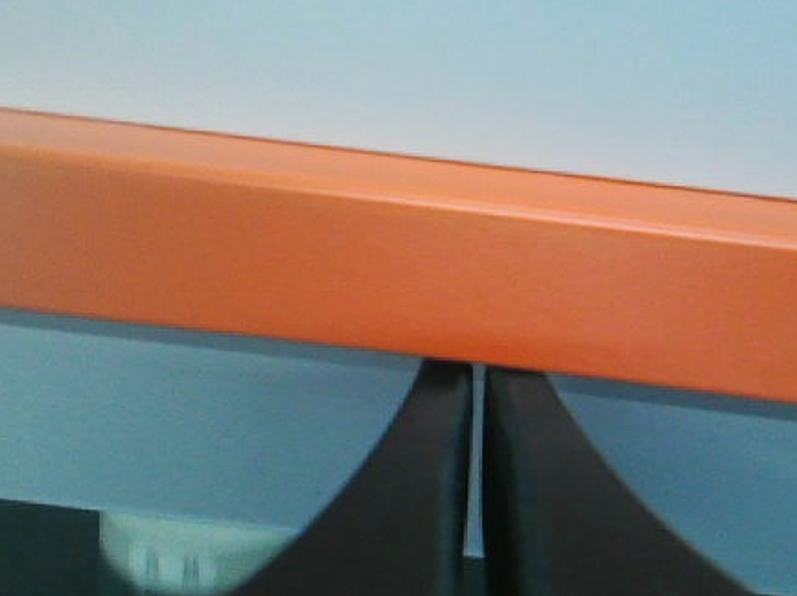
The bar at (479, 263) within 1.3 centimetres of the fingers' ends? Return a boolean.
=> False
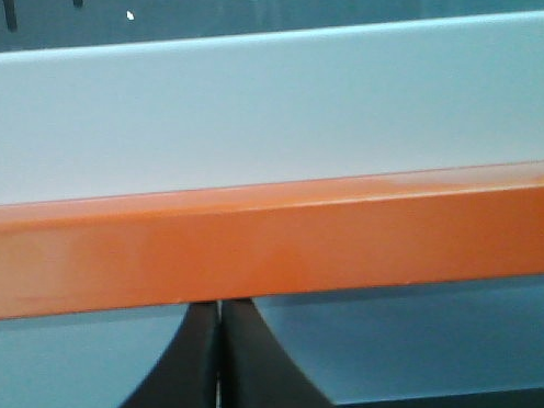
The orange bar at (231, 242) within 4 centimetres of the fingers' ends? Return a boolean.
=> True
